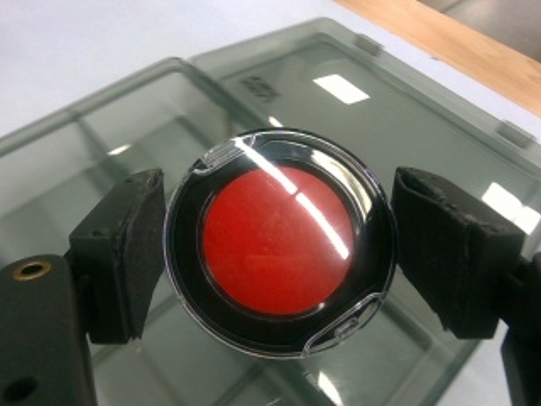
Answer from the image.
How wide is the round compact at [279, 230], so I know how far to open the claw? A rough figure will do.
2 in
